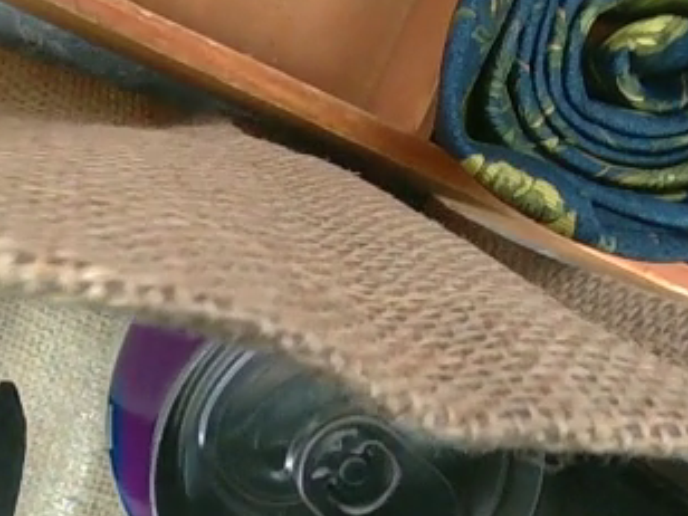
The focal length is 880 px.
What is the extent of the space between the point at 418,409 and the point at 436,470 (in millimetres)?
53

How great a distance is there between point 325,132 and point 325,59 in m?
0.046

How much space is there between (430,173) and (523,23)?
3.6 centimetres

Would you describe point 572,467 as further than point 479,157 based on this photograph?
No

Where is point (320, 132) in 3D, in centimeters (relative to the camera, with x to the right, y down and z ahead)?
(-0.5, -2.5, 17.6)

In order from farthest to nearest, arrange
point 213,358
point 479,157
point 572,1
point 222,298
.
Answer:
1. point 572,1
2. point 479,157
3. point 213,358
4. point 222,298

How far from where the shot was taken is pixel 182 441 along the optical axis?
0.355 ft

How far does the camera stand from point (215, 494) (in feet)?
0.361

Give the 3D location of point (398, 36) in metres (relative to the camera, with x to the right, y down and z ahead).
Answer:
(0.013, -0.054, 0.218)

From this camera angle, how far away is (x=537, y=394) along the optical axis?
0.073 metres

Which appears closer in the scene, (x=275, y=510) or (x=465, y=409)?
(x=465, y=409)

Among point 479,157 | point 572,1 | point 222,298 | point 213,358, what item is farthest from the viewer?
point 572,1

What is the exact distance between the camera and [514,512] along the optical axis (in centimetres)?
11.9

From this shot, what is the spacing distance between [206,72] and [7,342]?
9.1 cm

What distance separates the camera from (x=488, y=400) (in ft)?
0.226

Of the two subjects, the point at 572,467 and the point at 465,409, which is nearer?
the point at 465,409

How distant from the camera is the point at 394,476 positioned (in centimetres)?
11.4

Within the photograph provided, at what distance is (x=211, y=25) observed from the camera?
20.8cm

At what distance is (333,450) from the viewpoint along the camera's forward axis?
0.366ft

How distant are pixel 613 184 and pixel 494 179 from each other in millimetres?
44

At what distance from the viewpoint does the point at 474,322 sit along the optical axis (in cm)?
8.5

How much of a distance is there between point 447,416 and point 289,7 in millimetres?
164

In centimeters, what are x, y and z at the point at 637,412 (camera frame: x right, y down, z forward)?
(2.4, 1.3, 7.4)
